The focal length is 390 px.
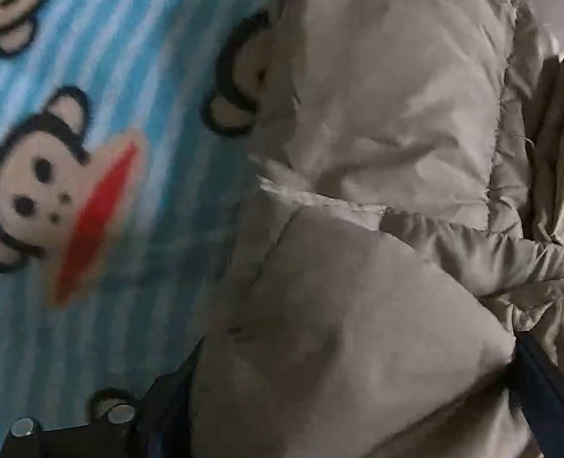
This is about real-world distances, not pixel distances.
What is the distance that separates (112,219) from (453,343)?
0.125 m

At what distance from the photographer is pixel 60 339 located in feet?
0.437

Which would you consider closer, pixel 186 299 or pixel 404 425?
pixel 404 425

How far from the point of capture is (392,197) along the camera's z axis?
0.130m

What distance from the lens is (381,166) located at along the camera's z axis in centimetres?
13.1

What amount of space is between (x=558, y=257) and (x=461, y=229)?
0.161ft

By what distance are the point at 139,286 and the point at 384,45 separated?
0.128 m

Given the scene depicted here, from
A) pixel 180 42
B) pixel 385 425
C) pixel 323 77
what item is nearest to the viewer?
pixel 385 425

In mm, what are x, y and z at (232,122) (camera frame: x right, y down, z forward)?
(-21, -43, 154)

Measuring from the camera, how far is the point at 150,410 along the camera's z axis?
0.261 ft

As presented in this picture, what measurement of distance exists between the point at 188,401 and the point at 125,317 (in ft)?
0.200

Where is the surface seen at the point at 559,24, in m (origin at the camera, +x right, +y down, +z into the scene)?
(0.150, -0.120, 0.154)

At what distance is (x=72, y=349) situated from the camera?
0.134 m

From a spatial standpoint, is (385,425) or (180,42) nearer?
(385,425)

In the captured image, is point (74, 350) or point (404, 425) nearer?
point (404, 425)

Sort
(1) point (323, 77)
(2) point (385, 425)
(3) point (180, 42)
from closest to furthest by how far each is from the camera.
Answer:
(2) point (385, 425) < (1) point (323, 77) < (3) point (180, 42)

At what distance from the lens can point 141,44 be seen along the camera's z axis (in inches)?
5.72

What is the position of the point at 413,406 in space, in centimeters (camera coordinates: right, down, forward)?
(3.0, 4.4, 8.3)

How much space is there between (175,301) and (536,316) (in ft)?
0.443

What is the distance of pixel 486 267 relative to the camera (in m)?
0.120

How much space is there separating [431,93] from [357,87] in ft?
0.091

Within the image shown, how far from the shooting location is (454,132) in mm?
129

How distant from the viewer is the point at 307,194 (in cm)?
12.2
